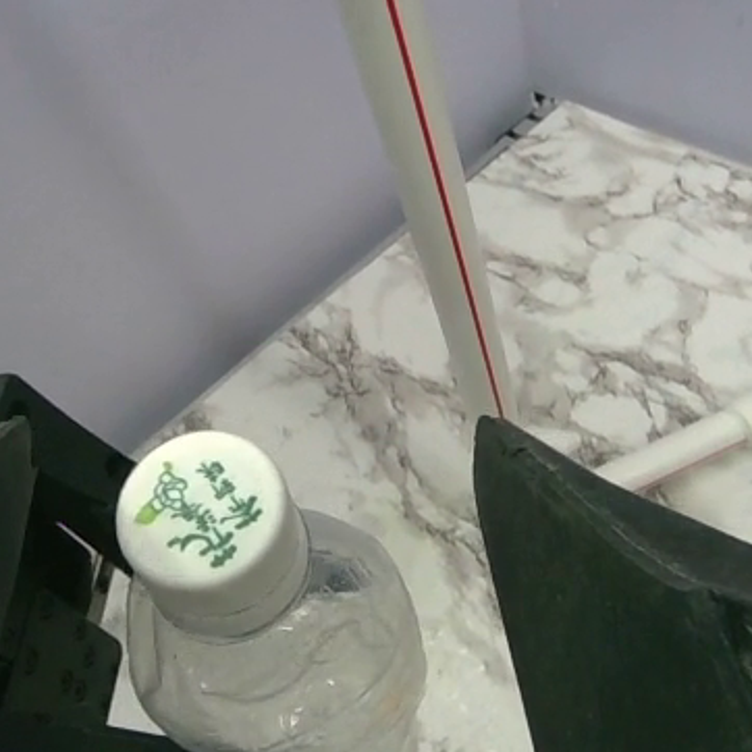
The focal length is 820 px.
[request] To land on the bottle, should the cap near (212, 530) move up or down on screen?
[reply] Down
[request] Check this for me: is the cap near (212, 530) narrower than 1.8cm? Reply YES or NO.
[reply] NO
